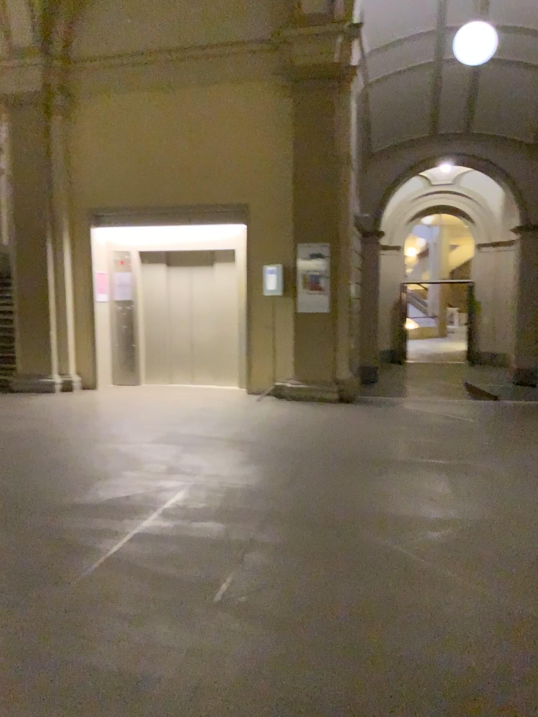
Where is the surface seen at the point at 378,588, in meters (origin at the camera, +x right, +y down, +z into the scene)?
(0.52, 1.12, 2.81)

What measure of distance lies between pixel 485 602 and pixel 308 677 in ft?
3.22

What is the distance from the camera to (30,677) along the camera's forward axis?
2174 millimetres

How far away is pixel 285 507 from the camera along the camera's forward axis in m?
3.90

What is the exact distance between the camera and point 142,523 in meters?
3.60

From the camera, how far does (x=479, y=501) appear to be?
399cm

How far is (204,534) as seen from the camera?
343cm

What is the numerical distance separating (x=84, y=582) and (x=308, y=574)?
1083 millimetres

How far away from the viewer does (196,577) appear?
2.92 metres

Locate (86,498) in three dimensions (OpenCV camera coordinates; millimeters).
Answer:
(-1220, 998, 4031)

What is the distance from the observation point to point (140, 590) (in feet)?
9.12

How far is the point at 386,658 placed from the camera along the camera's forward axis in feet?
7.48

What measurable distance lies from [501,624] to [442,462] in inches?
95.6

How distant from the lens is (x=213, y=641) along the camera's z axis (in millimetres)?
2385

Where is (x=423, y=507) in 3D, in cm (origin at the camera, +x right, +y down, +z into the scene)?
(101, 102, 388)
